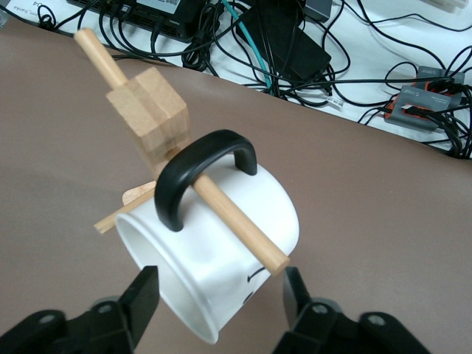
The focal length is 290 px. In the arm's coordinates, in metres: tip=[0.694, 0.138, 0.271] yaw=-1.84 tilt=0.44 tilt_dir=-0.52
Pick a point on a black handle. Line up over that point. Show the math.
Black handle: pixel (189, 161)
Where the gripper would land: (220, 288)
Gap right in the picture ≈ -0.017 m
Gap up in the picture ≈ 0.057 m
Picture right, in the arm's axes = (cos(yaw), sin(yaw)) = (cos(-1.84), sin(-1.84)) = (-0.266, -0.964)
Picture up, in the arm's axes = (-sin(yaw), cos(yaw)) = (0.964, -0.266)
Move = gap right × picture right + gap up × picture up = -0.017 × (-0.266, -0.964) + 0.057 × (0.964, -0.266) = (0.059, 0.001) m
New position = tip + move = (0.694, 0.138) + (0.059, 0.001) = (0.753, 0.139) m
Length of the move = √(0.059² + 0.001²) = 0.059 m
Lined up before the move (within 0.02 m)? 0.059 ≥ 0.02, so no
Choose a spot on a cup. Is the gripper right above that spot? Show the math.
Cup: pixel (222, 266)
Where the gripper would land: (220, 288)
Gap right in the picture ≈ 0.000 m
Gap up in the picture ≈ 0.011 m
Picture right, in the arm's axes = (cos(yaw), sin(yaw)) = (cos(-1.84), sin(-1.84)) = (-0.266, -0.964)
Picture up, in the arm's axes = (-sin(yaw), cos(yaw)) = (0.964, -0.266)
Move = gap right × picture right + gap up × picture up = 0.000 × (-0.266, -0.964) + 0.011 × (0.964, -0.266) = (0.011, -0.003) m
New position = tip + move = (0.694, 0.138) + (0.011, -0.003) = (0.705, 0.135) m
Length of the move = √(0.011² + (-0.003)²) = 0.011 m
Lined up (within 0.02 m)? 0.011 < 0.02, so yes
